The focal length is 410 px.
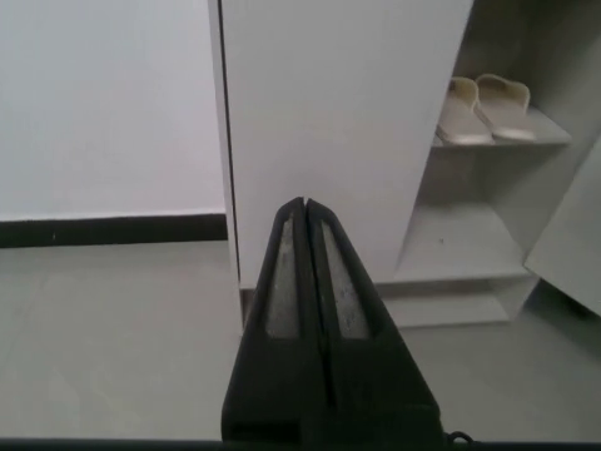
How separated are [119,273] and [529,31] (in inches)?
32.88

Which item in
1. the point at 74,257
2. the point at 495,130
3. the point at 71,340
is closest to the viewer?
the point at 495,130

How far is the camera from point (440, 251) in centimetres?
69.6

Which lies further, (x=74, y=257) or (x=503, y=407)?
(x=74, y=257)

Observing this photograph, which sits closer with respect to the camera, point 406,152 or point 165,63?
point 406,152

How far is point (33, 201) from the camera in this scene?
2.518 feet

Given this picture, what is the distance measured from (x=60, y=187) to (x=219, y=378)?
0.475 m

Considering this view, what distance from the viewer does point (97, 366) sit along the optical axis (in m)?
0.648

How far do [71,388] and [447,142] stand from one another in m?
0.669

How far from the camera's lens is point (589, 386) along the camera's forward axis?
2.260 ft

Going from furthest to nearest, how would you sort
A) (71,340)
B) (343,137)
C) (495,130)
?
(71,340) > (495,130) > (343,137)

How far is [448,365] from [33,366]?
693 mm

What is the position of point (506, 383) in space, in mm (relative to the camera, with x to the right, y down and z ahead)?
(333, 258, 681)

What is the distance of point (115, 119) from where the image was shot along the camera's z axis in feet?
2.248

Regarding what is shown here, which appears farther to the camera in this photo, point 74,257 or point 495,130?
point 74,257

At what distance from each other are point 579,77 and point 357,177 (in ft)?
1.133

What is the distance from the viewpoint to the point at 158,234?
84.7 cm

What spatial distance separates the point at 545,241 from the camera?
2.055 feet

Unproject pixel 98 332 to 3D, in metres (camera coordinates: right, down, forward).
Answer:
(-0.358, 0.189, 0.695)

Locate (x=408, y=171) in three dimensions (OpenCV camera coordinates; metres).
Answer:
(0.129, -0.065, 0.503)

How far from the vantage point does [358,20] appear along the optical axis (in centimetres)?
37.8

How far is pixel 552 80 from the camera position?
623 millimetres

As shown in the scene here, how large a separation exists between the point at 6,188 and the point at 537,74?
0.943 meters
